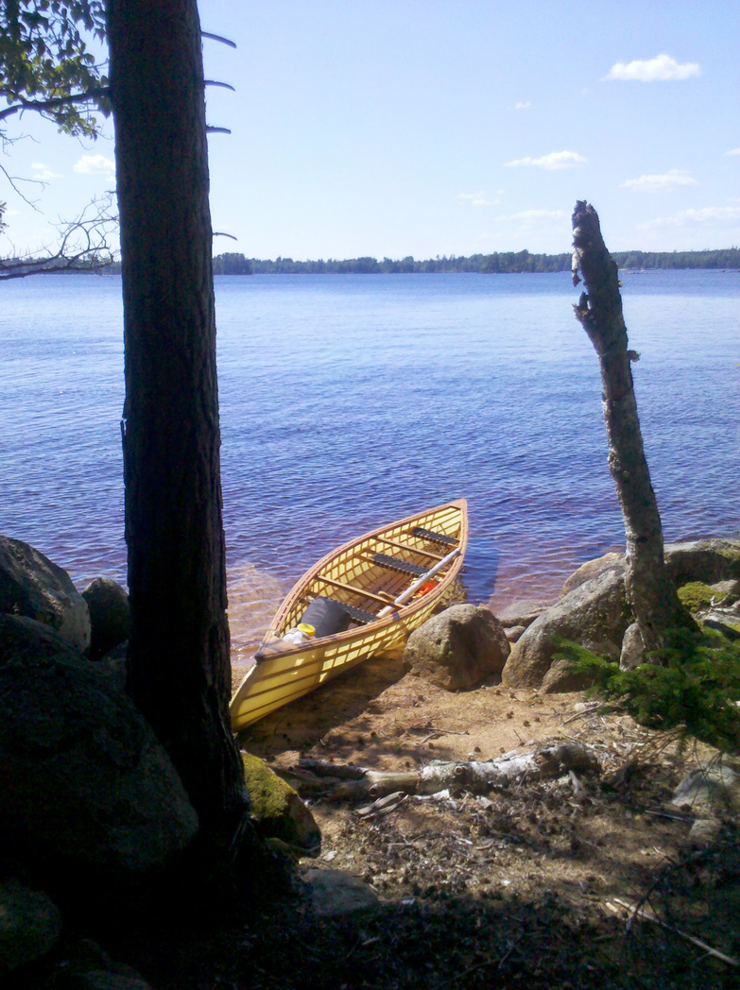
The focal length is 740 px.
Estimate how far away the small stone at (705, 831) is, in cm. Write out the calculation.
Endpoints: (688, 832), (719, 832)
Actual size ≈ 15.9 cm
Size in the image = 719 - 688 = 31 px
Depth = focal length * actual size / size in the image = 740 * 15.9 / 31 = 379.5 cm
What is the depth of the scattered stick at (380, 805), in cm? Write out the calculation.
Endpoints: (357, 815), (406, 794)
Actual size ≈ 32.4 cm
Size in the image = sqrt((406 - 357)^2 + (815 - 794)^2) = 53 px
Depth = focal length * actual size / size in the image = 740 * 32.4 / 53 = 452.4 cm
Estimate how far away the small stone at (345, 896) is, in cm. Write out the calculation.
Endpoints: (311, 896), (377, 897)
Actual size ≈ 30.7 cm
Size in the image = sqrt((377 - 311)^2 + (897 - 896)^2) = 66 px
Depth = focal length * actual size / size in the image = 740 * 30.7 / 66 = 344.2 cm
